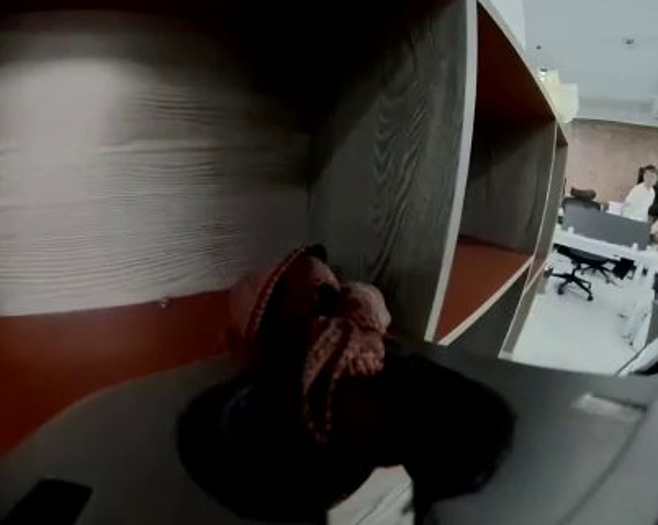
distance from camera to the point at <442, 12>: 3.0 inches.
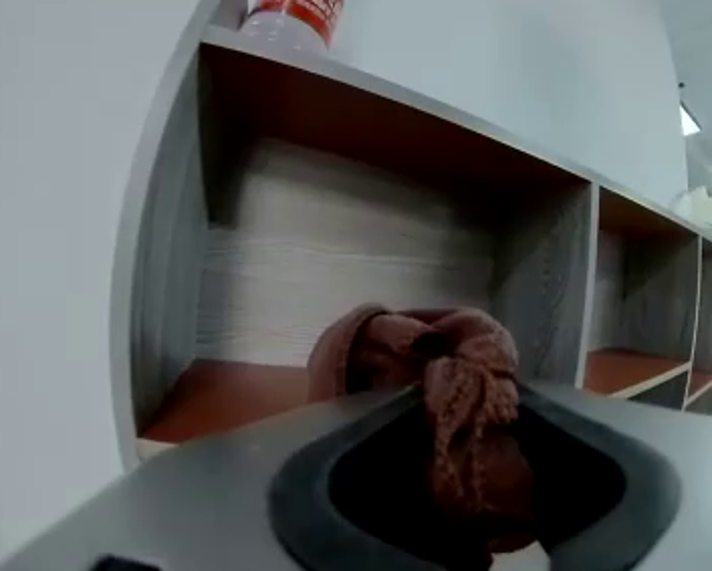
distance from camera to the rust-red cloth @ <456, 400>: 3.5 inches.
